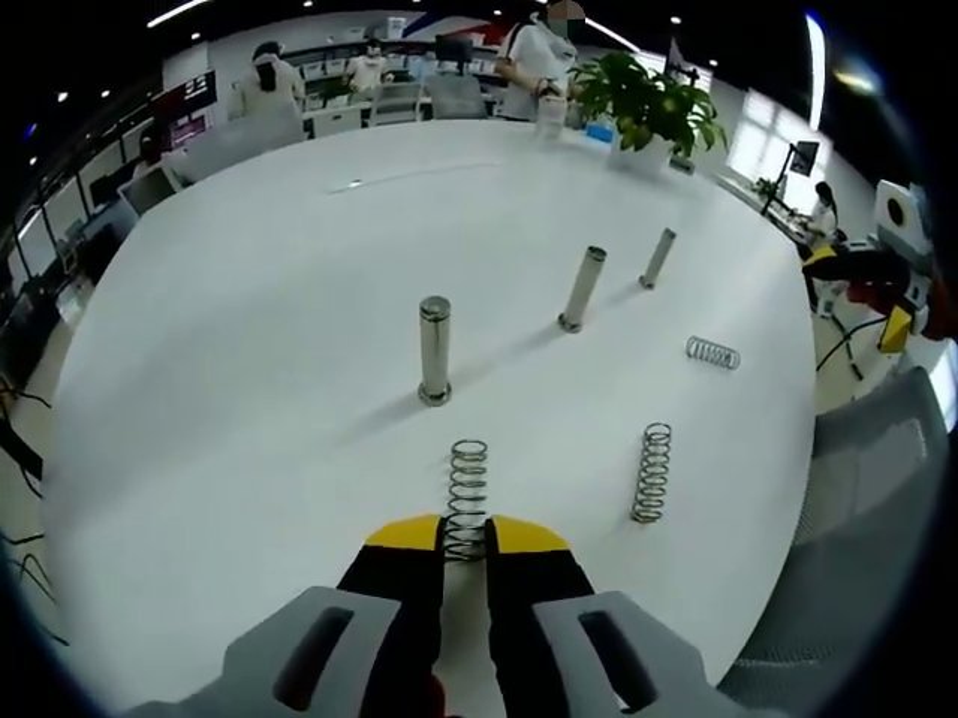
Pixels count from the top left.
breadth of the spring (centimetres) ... 1.6
